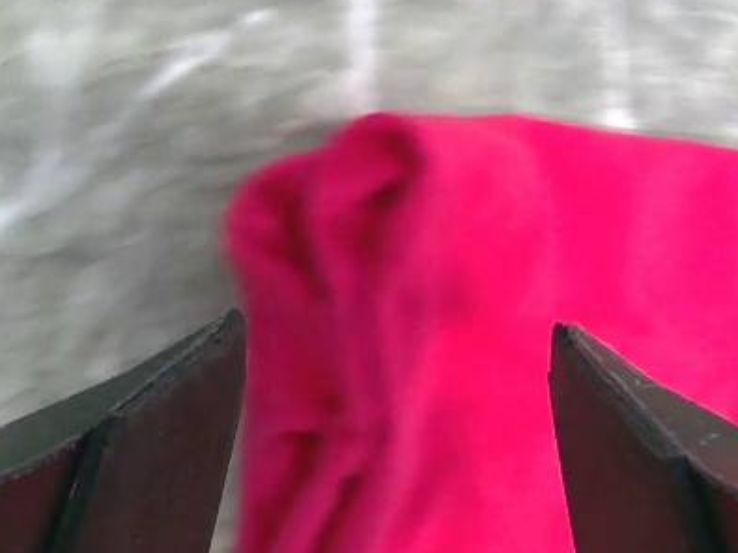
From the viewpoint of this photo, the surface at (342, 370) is 195 mm away.
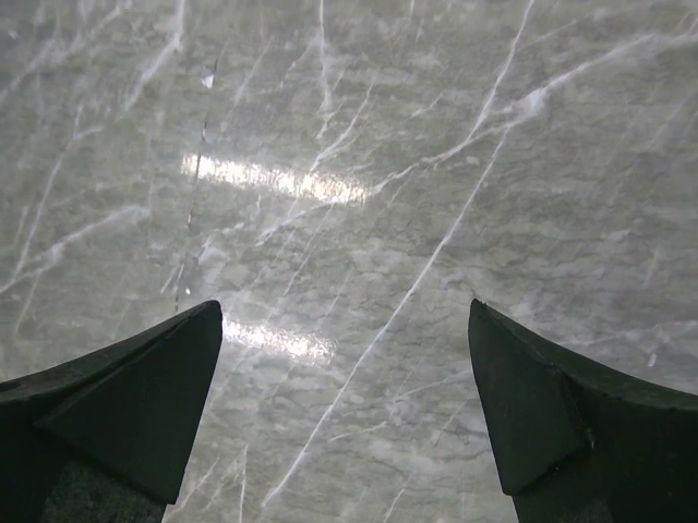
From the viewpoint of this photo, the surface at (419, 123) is 295 mm away.
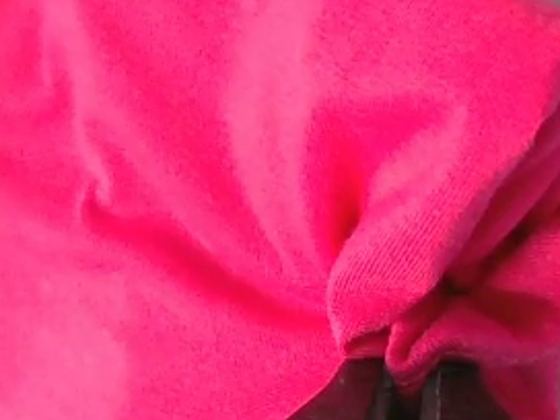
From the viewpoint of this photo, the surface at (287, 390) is 161 mm away.
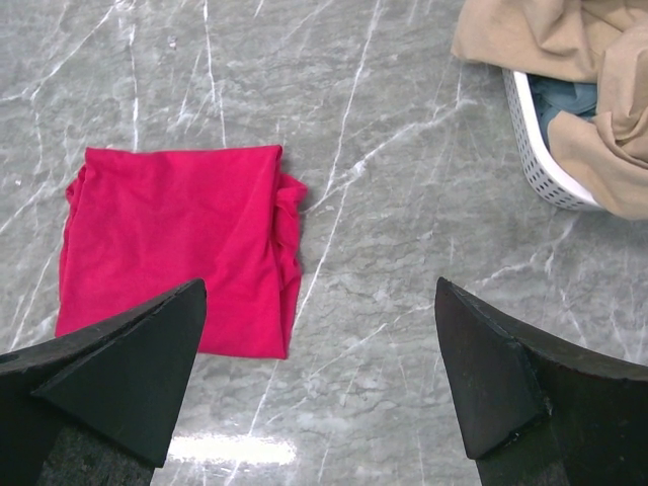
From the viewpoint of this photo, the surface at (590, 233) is 396 mm away.
